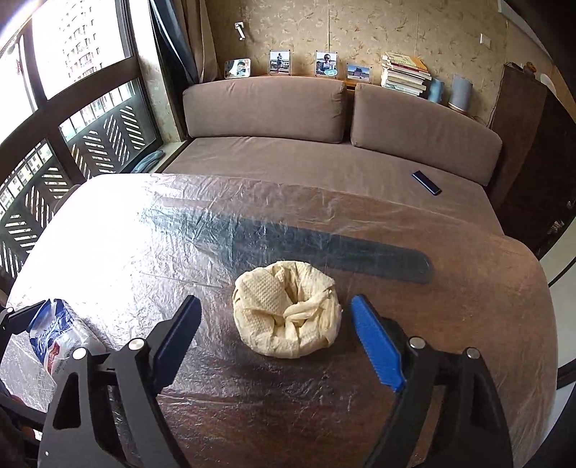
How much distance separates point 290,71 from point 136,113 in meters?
1.014

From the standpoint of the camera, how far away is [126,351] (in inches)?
2.37

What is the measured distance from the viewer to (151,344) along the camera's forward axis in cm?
6.9

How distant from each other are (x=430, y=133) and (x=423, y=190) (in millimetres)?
337

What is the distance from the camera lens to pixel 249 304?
0.107m

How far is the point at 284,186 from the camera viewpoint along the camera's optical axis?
20.0cm

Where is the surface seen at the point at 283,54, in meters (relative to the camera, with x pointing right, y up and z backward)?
(0.038, 1.110, -0.954)

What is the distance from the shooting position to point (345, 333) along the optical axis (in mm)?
118

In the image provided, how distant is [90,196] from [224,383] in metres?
0.311

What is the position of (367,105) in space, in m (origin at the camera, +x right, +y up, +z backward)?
(0.434, 0.664, -0.861)

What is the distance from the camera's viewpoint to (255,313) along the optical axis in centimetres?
10.7

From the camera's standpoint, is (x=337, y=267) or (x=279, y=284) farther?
(x=337, y=267)

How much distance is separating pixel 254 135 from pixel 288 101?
291 mm

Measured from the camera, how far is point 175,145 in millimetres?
1258

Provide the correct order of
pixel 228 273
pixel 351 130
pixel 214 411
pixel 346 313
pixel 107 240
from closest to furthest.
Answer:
pixel 214 411, pixel 346 313, pixel 228 273, pixel 107 240, pixel 351 130

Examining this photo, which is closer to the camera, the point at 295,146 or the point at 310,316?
the point at 310,316

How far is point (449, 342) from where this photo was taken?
0.102 metres

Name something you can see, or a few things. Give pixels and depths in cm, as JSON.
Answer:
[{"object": "crumpled napkin", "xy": [286, 310], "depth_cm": 10.8}]
